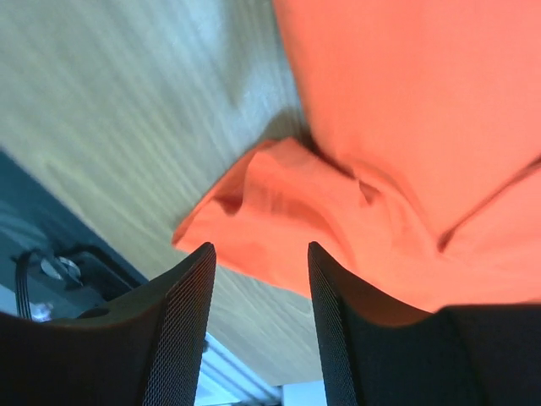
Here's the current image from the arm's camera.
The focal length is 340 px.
**Question:** Give the depth of the surface at [218, 140] relative to the camera.
**Answer:** About 19.1 centimeters from the camera.

**Question:** Could you figure out which of the surface at [478, 79] and the surface at [108, 205] is farther away?
**Answer:** The surface at [108, 205], I'd say.

**Question:** I need to know: is the surface at [62, 26] nearer the camera than the surface at [345, 370] is?
**Answer:** nope

**Question:** Along the viewing direction, how far away is the surface at [210, 30]?
**Answer:** I'd say 14.9 centimeters.

**Question:** Estimate the camera's range to the surface at [498, 240].
**Answer:** Its depth is about 25.0 centimeters.

